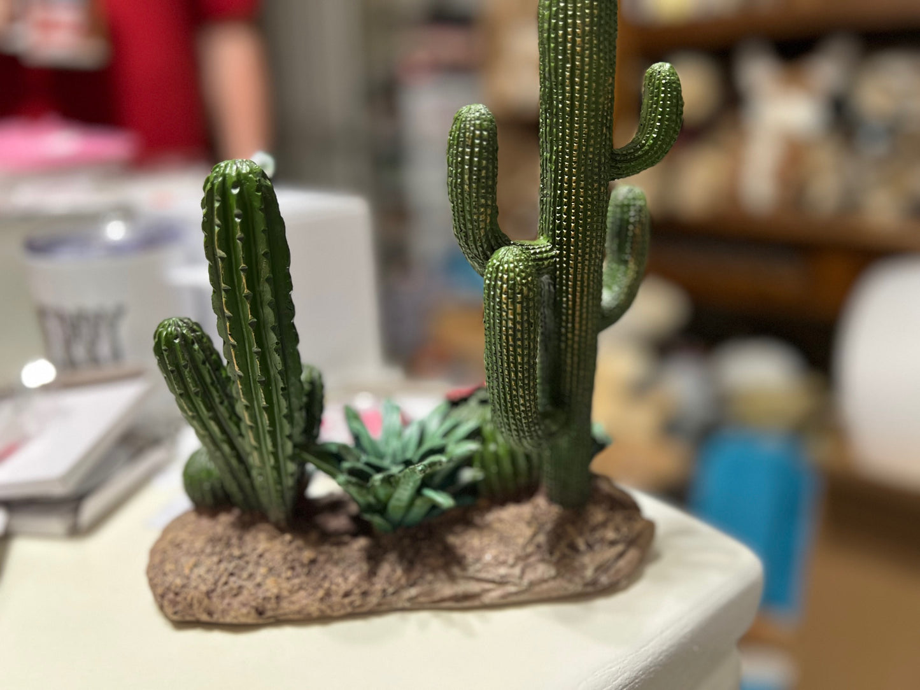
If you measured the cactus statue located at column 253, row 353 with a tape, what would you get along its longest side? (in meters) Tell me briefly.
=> 0.147 m, roughly.
